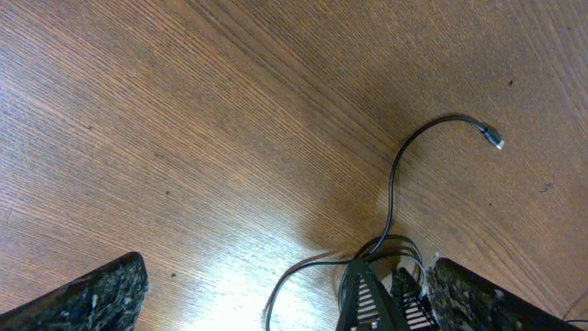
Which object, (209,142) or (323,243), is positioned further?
(323,243)

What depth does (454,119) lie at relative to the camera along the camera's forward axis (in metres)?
0.266

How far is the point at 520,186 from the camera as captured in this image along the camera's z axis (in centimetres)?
32.0

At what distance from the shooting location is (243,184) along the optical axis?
24.2 cm

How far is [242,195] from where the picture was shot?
0.805 feet

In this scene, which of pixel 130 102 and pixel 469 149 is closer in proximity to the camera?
pixel 130 102

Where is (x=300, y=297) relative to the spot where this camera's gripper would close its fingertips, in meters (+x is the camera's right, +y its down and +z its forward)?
(0.007, 0.101, 0.210)

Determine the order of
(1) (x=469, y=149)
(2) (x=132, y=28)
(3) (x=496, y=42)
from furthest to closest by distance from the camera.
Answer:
(1) (x=469, y=149), (3) (x=496, y=42), (2) (x=132, y=28)

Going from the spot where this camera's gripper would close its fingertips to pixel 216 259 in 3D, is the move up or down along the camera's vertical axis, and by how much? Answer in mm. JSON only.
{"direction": "down", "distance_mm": 49}

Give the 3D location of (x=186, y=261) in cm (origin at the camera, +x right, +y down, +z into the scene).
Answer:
(-9.3, 8.2, 25.7)

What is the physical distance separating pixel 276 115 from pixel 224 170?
5.9 cm

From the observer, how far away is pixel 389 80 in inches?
9.36

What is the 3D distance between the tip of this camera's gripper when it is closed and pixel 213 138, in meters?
0.150

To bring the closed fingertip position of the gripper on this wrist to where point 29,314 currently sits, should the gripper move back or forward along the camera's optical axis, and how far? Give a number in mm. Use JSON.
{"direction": "back", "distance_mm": 37}

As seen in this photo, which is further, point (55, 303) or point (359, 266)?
point (359, 266)

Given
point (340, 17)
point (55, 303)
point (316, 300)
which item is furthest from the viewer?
point (316, 300)

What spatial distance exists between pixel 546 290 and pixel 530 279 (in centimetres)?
4.4

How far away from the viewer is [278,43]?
0.208 meters

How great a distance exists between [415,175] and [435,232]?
0.080 metres

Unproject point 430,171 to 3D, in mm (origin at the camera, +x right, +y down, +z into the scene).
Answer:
(129, 5, 283)

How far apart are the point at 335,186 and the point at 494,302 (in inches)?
7.70

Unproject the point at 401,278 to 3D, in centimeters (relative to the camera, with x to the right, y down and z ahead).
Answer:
(11.3, 11.8, 31.4)

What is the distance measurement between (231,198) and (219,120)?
65mm

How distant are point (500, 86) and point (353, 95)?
0.143 m

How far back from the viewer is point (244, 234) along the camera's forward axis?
0.261m

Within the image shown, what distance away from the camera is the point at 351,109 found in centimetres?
24.0

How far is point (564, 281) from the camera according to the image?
41.3cm
